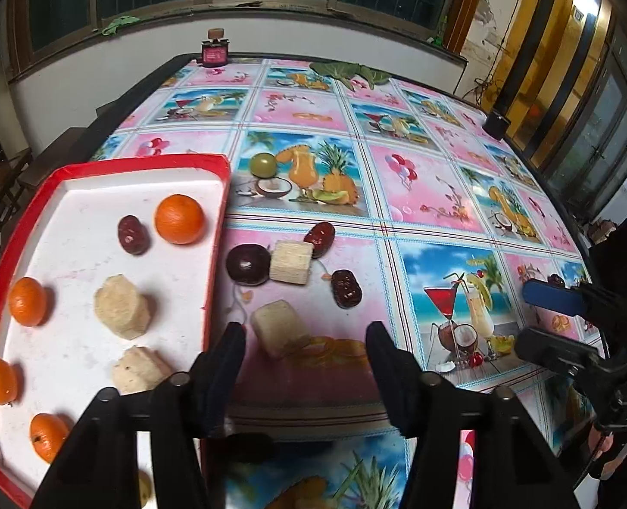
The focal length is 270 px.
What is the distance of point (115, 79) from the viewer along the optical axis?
2.868 feet

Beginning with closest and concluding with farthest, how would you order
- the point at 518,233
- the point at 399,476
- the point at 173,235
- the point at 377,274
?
the point at 399,476, the point at 173,235, the point at 377,274, the point at 518,233

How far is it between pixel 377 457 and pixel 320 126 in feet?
1.132

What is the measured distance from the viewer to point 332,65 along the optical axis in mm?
497

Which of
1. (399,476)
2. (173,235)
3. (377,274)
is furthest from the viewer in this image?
(377,274)

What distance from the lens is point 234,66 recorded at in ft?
1.462

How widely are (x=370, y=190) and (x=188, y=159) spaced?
0.570 feet

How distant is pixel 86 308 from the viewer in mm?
132

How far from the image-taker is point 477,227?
260 mm

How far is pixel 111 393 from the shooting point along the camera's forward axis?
58 mm

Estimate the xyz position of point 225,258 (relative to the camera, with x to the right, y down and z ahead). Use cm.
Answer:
(-6.4, 0.3, 18.4)

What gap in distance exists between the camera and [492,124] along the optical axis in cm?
46.9

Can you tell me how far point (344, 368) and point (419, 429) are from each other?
0.095 metres

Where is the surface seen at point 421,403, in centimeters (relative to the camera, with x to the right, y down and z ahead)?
(3.4, 4.6, 6.7)

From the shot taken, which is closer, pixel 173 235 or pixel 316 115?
pixel 173 235

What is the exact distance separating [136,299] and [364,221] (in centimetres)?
18.6

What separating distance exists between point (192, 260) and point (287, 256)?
6.9 cm

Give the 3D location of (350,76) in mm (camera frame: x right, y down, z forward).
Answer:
(83, -378, 470)

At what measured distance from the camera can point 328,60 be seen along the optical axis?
0.544m

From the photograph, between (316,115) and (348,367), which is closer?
(348,367)

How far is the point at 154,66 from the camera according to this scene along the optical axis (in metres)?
0.908

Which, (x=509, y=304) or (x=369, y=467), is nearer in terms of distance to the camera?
(x=369, y=467)

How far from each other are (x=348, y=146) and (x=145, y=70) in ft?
4.457
